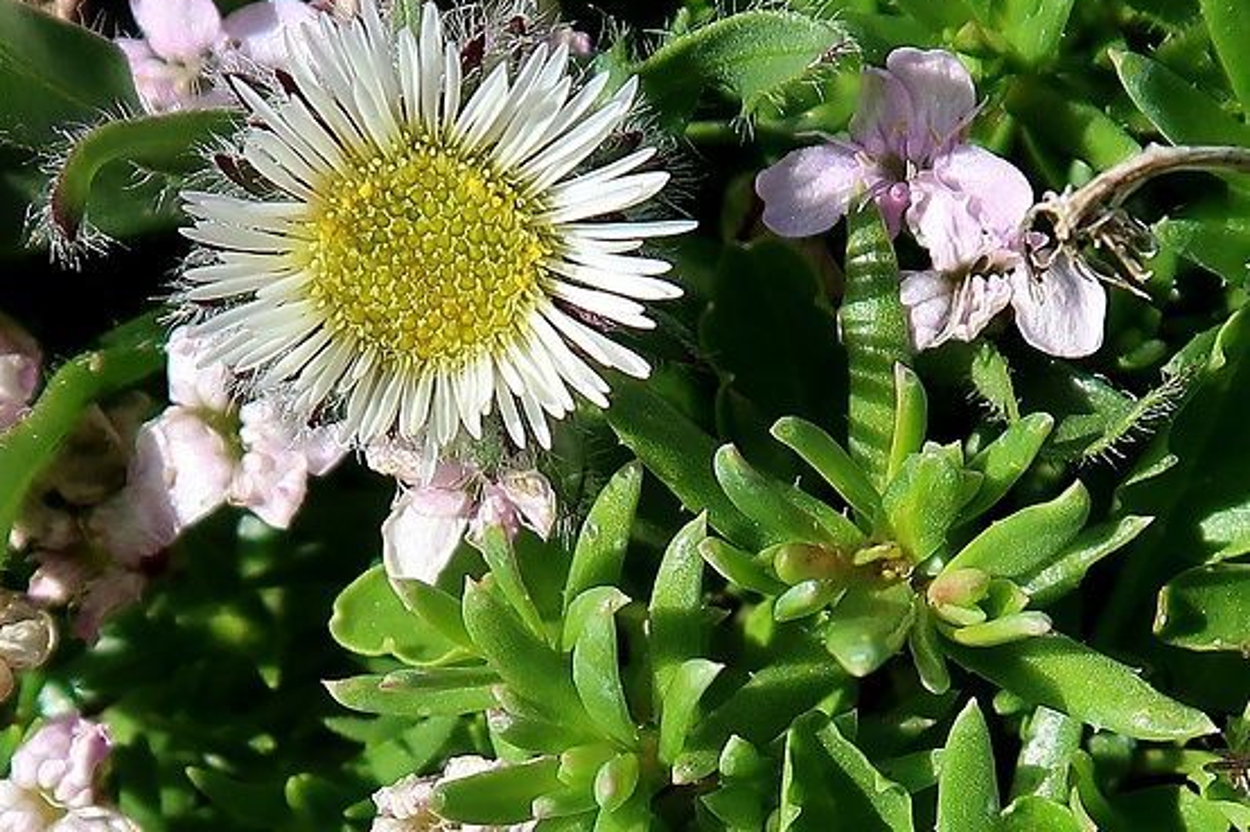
Wider than 0.04 meters? I mean the white flower at column 427, row 237. Return a boolean. Answer: false
What is the distance between the camera and the flower cluster at column 942, row 210, in m? Just the number. Answer: 0.098
What distance separates the green leaf at column 34, row 452 from the camera, in m? Just the number. Answer: 0.100
